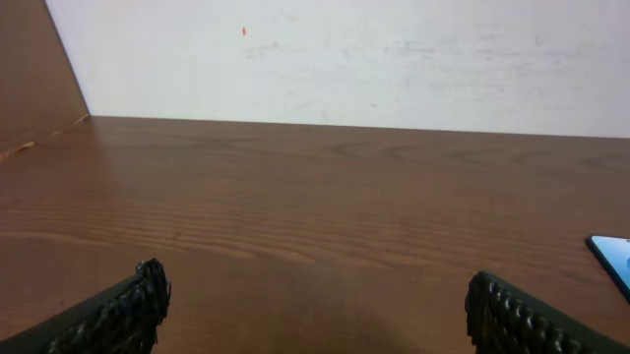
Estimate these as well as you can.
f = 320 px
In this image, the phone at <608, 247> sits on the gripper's right.
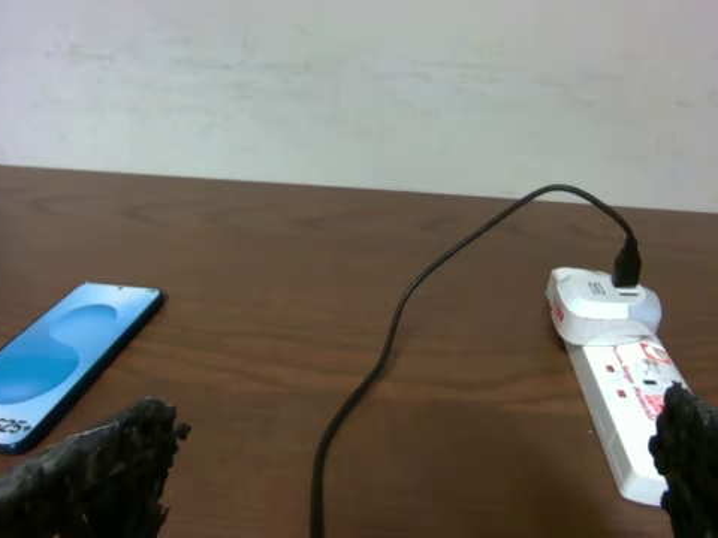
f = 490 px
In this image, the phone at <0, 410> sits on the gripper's left.
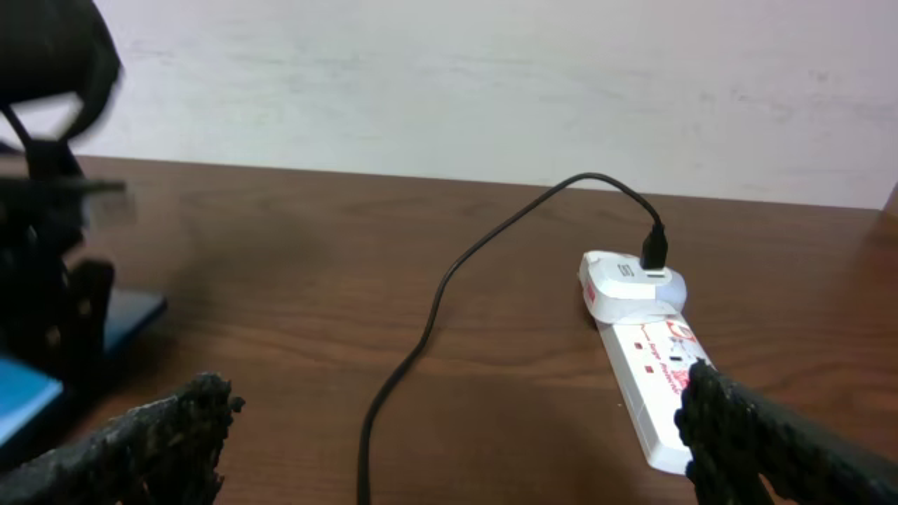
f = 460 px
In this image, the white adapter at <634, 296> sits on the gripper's right.
